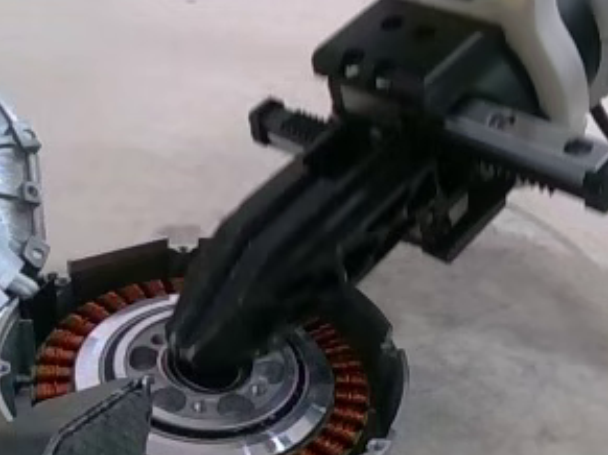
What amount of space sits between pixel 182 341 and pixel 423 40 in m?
0.09

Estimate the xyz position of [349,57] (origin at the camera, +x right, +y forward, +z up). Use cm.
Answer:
(1.1, 19.6, 3.9)

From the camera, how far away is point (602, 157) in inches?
6.40

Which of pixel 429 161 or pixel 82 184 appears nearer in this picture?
pixel 429 161

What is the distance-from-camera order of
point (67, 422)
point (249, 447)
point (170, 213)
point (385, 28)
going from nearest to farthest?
point (67, 422) → point (249, 447) → point (385, 28) → point (170, 213)

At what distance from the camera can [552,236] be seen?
293 millimetres

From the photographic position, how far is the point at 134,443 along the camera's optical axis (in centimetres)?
9.9

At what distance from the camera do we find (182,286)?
186 mm

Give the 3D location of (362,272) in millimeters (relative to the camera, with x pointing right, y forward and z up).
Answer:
(14, 192, -11)

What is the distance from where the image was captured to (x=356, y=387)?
0.18 m

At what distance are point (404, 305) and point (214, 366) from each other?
3.45 inches

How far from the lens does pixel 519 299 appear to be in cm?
25.7

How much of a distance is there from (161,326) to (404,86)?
7.5 cm

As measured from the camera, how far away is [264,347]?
0.18 m

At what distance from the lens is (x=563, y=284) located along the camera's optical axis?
0.27 m

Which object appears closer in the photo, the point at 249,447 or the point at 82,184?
the point at 249,447

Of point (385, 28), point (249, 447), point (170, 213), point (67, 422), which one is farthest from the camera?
point (170, 213)

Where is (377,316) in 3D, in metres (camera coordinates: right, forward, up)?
(0.017, 0.186, -0.021)

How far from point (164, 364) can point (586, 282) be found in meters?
0.16

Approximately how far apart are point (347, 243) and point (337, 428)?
4.2 centimetres

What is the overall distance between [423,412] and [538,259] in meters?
0.09

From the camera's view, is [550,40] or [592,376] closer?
[550,40]

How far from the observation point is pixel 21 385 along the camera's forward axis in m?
0.17
